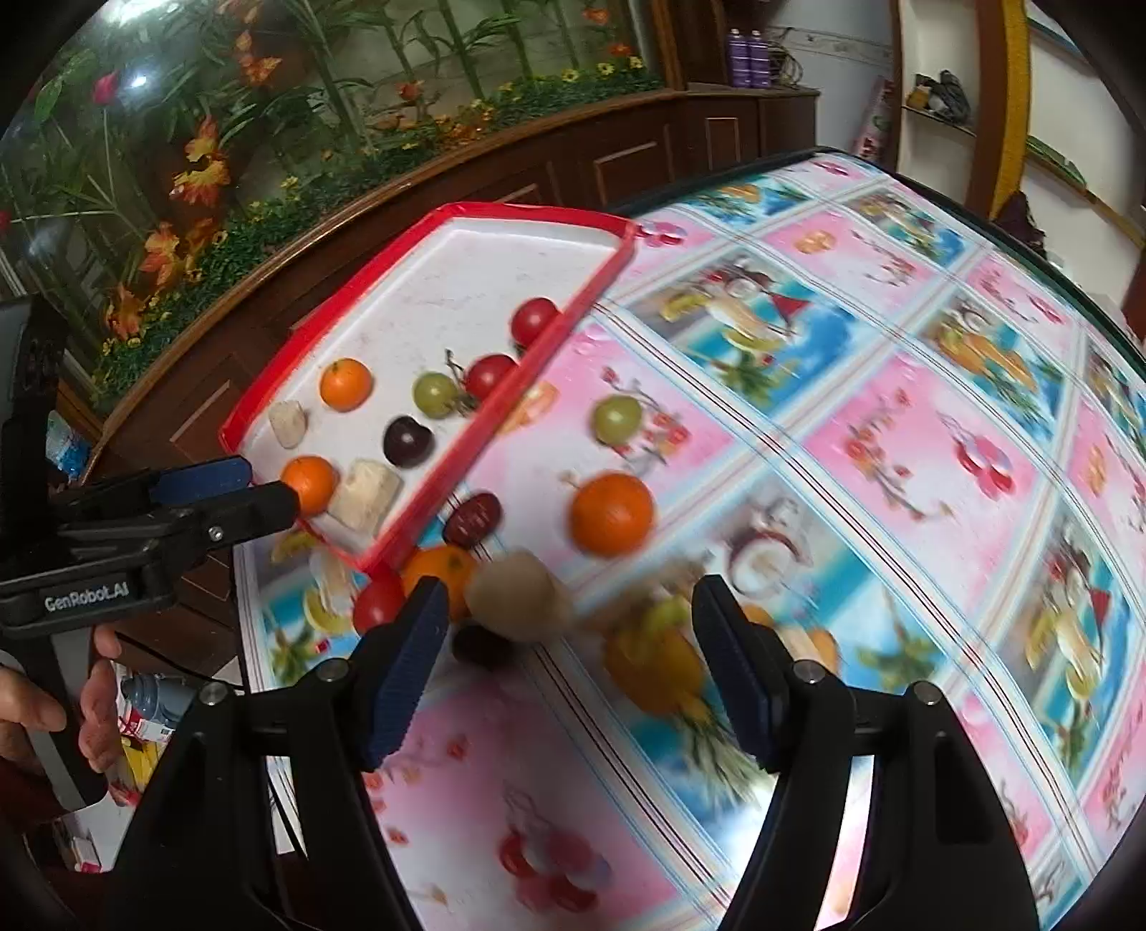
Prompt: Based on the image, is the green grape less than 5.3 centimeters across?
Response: Yes.

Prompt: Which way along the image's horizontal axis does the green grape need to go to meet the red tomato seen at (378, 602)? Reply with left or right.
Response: Left.

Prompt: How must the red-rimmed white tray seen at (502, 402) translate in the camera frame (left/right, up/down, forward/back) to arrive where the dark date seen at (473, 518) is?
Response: 0.9 centimeters to the left, 5.6 centimeters down, 2.7 centimeters back.

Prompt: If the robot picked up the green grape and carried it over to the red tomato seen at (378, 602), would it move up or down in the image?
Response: Down.

